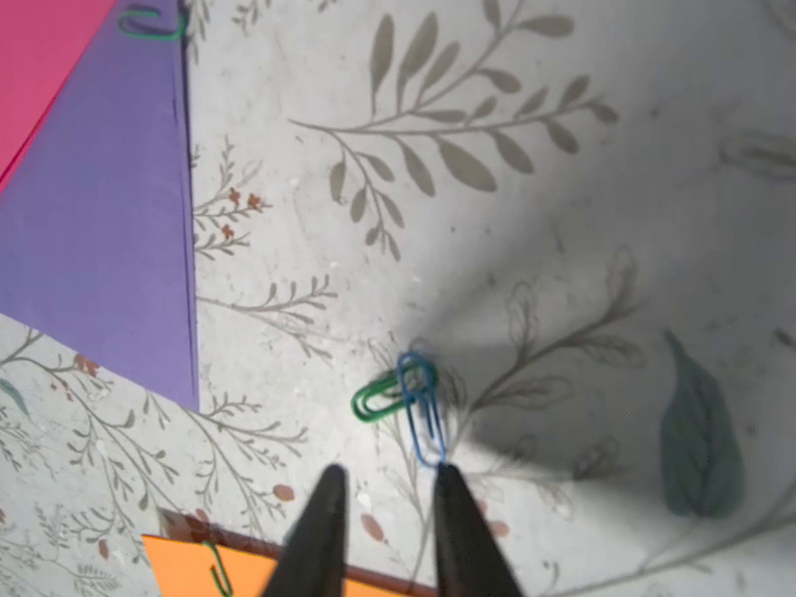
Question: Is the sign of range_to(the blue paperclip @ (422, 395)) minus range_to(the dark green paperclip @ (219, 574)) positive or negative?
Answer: Negative.

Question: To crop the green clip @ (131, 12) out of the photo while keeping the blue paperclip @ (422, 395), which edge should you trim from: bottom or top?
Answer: Top.

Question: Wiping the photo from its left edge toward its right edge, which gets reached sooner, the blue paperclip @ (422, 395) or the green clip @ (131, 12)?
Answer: The green clip.

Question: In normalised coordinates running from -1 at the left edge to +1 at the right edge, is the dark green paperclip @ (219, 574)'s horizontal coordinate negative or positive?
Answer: Negative.

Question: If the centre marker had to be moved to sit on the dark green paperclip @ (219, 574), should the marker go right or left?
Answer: Left.

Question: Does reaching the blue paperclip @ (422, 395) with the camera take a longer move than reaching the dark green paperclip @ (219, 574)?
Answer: No.

